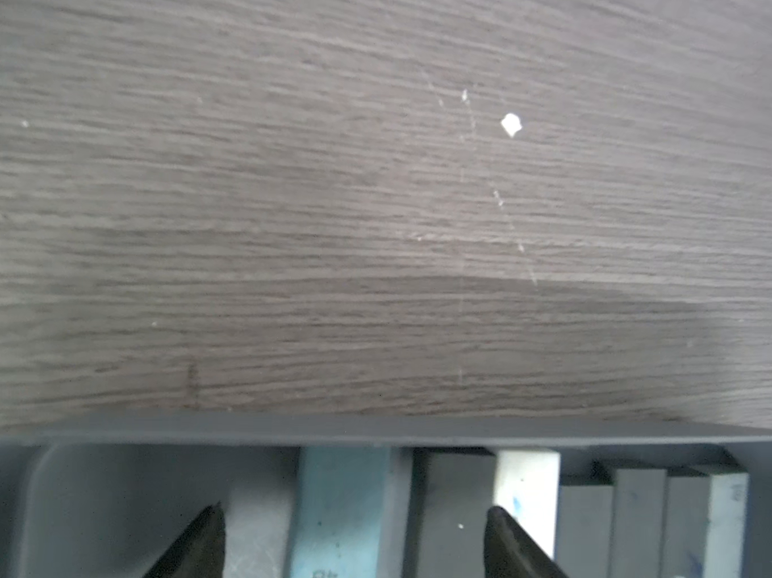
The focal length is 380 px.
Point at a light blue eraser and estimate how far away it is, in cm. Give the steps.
Location: (337, 530)
Edge pixels: (290, 524), (381, 537)
Apparent span = sqrt((381 - 290)**2 + (537 - 524)**2) = 92 px
True span ~ 2.7 cm
Distance from the camera = focal length * true span / apparent span = 380 * 2.7 / 92 = 11.2 cm
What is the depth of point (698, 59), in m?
0.157
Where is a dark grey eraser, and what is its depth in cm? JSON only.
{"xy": [446, 535], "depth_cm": 11.8}
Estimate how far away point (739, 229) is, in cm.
16.4
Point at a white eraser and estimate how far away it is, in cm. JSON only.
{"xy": [528, 489], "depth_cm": 12.3}
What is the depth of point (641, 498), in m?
0.137
